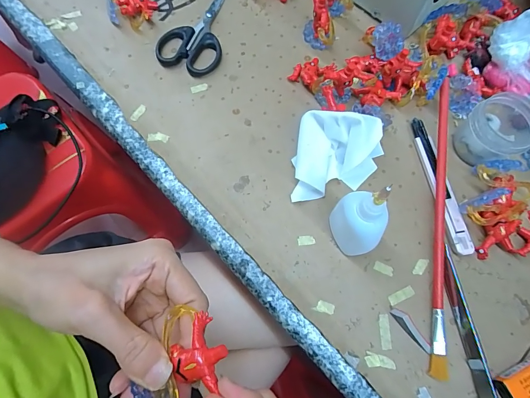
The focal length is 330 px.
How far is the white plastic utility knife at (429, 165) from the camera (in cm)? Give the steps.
Edge pixels: (413, 118), (466, 255)
True span parallel to the image plane ~ 13.2 cm
Span in pixels = sqrt((466 - 413)**2 + (255 - 118)**2) = 147 px
Distance = focal length * true span / span in pixels = 330 * 13.2 / 147 = 29.6 cm
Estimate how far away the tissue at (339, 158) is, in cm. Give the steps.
Edge pixels: (296, 153), (384, 153)
True span parallel to the image plane ~ 7.6 cm
Span in pixels = 384 - 296 = 88 px
Distance = focal length * true span / span in pixels = 330 * 7.6 / 88 = 28.5 cm
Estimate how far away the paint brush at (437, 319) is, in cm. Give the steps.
Edge pixels: (445, 77), (441, 381)
True span parallel to the image plane ~ 26.4 cm
Span in pixels = sqrt((445 - 441)**2 + (381 - 77)**2) = 304 px
Distance = focal length * true span / span in pixels = 330 * 26.4 / 304 = 28.7 cm
